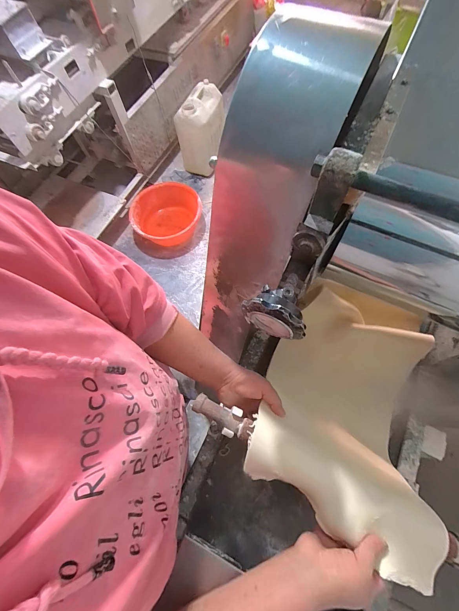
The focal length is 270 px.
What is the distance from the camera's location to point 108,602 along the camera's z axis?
0.193m

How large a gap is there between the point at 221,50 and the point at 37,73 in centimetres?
142.7

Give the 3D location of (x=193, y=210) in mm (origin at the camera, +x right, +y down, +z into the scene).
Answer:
(-242, -638, 1786)

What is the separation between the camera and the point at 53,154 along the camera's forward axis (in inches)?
47.40

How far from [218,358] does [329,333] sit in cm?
25.1

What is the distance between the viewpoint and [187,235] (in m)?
1.752

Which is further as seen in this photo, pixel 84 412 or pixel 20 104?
pixel 20 104

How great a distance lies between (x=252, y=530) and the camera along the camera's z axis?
20.54 inches

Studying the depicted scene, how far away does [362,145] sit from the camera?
28.4cm

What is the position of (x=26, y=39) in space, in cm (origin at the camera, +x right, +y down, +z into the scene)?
(-73.0, -95.5, 95.9)

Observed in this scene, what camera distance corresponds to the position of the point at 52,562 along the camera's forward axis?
0.557 ft

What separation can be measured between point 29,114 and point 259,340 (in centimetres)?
125.6

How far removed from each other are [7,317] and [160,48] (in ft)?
6.690

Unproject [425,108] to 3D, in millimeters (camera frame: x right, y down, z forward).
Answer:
(248, -250, 338)

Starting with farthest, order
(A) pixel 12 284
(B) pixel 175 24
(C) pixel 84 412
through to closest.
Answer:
(B) pixel 175 24 > (C) pixel 84 412 > (A) pixel 12 284

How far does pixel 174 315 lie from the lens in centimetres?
41.5

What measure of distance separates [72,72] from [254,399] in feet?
4.898

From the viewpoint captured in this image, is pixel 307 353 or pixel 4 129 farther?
pixel 4 129

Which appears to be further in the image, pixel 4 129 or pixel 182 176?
pixel 182 176

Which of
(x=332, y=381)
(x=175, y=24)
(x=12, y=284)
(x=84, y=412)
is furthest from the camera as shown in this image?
(x=175, y=24)

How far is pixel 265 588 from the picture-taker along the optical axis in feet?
0.972

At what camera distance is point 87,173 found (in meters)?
1.898

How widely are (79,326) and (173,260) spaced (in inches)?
59.11
